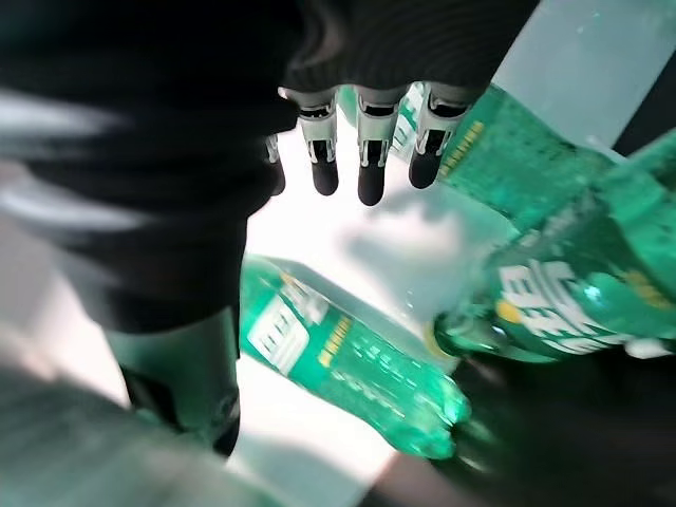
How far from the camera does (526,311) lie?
0.128 meters

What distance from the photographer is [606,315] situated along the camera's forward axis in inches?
4.04

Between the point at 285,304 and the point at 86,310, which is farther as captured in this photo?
the point at 285,304

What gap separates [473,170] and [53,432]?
19.7cm

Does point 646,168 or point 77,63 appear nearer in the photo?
point 77,63

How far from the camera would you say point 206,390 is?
0.081 m

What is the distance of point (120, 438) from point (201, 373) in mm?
20

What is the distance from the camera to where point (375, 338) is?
0.180 m

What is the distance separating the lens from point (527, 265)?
0.401 ft

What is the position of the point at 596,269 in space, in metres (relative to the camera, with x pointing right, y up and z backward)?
(0.082, 0.000, -0.100)

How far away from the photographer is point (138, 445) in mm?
71

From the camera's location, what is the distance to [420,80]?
7.3 centimetres

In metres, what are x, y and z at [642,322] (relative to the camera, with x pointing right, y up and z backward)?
(0.093, -0.015, -0.097)

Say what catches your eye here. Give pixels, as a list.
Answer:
- dark shelf among green bottles (518, 423)

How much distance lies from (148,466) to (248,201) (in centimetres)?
5.8

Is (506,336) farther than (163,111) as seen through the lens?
Yes

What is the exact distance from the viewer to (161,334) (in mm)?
71

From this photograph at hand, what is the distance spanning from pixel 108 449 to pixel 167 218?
1.92 inches
